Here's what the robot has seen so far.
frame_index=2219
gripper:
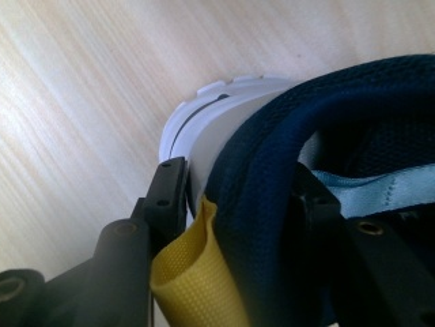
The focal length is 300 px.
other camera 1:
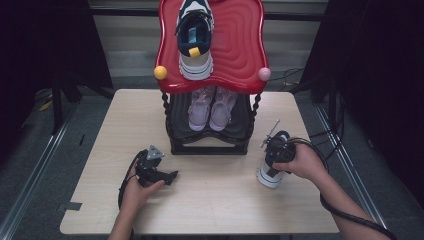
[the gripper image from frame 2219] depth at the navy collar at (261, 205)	7.2 centimetres
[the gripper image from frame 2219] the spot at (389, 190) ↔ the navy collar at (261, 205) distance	6.7 centimetres
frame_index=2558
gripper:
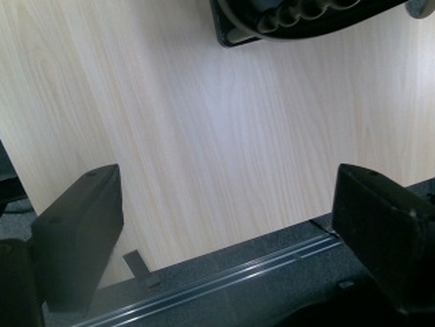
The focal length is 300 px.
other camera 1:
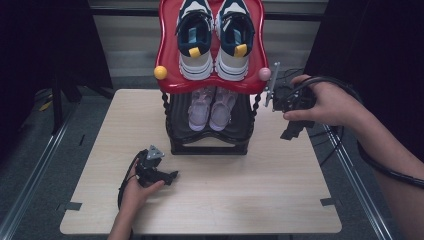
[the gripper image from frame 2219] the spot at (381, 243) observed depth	6.7 centimetres
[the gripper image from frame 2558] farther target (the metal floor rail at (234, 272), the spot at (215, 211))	The metal floor rail at (234, 272)
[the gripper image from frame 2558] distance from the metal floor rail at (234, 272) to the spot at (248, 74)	104.5 centimetres
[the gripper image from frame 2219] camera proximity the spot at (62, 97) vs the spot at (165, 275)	The spot at (165, 275)
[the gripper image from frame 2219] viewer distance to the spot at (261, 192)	7.3 centimetres
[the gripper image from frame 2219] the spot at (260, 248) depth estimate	7.0 centimetres
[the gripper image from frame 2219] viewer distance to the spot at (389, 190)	11.3 centimetres
